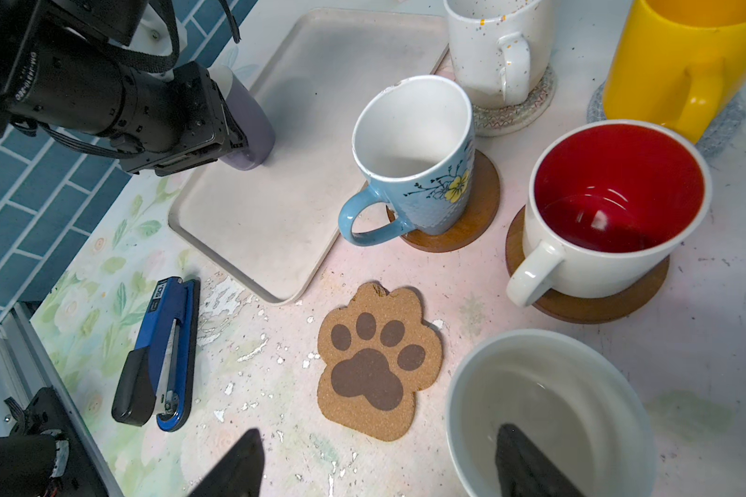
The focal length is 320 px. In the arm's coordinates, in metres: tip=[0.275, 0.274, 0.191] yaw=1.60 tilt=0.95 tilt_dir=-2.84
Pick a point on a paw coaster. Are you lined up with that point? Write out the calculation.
Paw coaster: pixel (379, 349)
Where the gripper would land if lowered straight down: (452, 426)
Offset right in the image: about -0.057 m
Offset up in the image: about 0.058 m
Image right, in the arm's axes = (cos(yaw), sin(yaw)) = (cos(1.60), sin(1.60)) = (-0.029, 1.000)
Image up, in the arm's axes = (-sin(yaw), cos(yaw)) = (-1.000, -0.029)
Move = offset right * image right + offset up * image up = -0.057 * (-0.029, 1.000) + 0.058 * (-1.000, -0.029) = (-0.056, -0.059) m
Goal = tip + move = (0.275, 0.274) + (-0.056, -0.059) = (0.219, 0.215) m
Distance to move = sqrt((-0.056)^2 + (-0.059)^2) = 0.081 m
Lined up (within 0.02 m)? 0.081 >= 0.02, so no
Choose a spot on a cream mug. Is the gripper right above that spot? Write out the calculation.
Cream mug: pixel (491, 5)
Where the gripper would land if lowered straight down: (452, 426)
Offset right in the image: about 0.083 m
Offset up in the image: about 0.339 m
Image right, in the arm's axes = (cos(yaw), sin(yaw)) = (cos(1.60), sin(1.60)) = (-0.029, 1.000)
Image up, in the arm's axes = (-sin(yaw), cos(yaw)) = (-1.000, -0.029)
Move = offset right * image right + offset up * image up = 0.083 * (-0.029, 1.000) + 0.339 * (-1.000, -0.029) = (-0.341, 0.073) m
Goal = tip + move = (0.275, 0.274) + (-0.341, 0.073) = (-0.066, 0.347) m
Distance to move = sqrt((-0.341)^2 + 0.073^2) = 0.349 m
Lined up (within 0.02 m)? 0.349 >= 0.02, so no
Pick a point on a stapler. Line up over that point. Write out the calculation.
Stapler: pixel (158, 371)
Where the gripper would land if lowered straight down: (452, 426)
Offset right in the image: about -0.285 m
Offset up in the image: about 0.048 m
Image right, in the arm's axes = (cos(yaw), sin(yaw)) = (cos(1.60), sin(1.60)) = (-0.029, 1.000)
Image up, in the arm's axes = (-sin(yaw), cos(yaw)) = (-1.000, -0.029)
Move = offset right * image right + offset up * image up = -0.285 * (-0.029, 1.000) + 0.048 * (-1.000, -0.029) = (-0.040, -0.286) m
Goal = tip + move = (0.275, 0.274) + (-0.040, -0.286) = (0.235, -0.012) m
Distance to move = sqrt((-0.040)^2 + (-0.286)^2) = 0.289 m
Lined up to begin with (within 0.02 m)? 0.289 >= 0.02, so no
